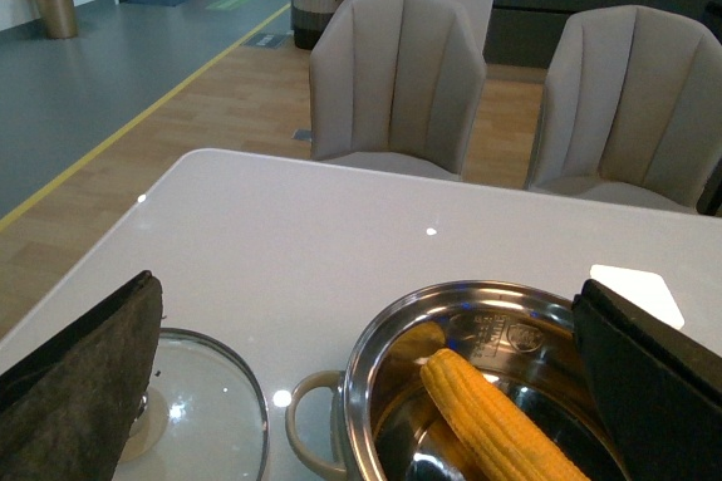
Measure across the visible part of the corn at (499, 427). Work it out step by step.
Physical span ≈ 4.4 cm
Edges: (474, 453), (518, 409)
Span in the image = √((518 − 474)² + (453 − 409)²) = 62 px
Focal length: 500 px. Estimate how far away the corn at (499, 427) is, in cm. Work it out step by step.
Depth = focal length × physical span / span in the image = 500 × 4.4 / 62 = 35.5 cm
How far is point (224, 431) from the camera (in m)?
0.439
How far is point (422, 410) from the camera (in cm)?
38.9
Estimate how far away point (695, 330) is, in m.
0.557
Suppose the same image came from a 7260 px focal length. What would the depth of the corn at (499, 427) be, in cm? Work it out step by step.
Depth = focal length × physical span / span in the image = 7260 × 4.4 / 62 = 515.2 cm
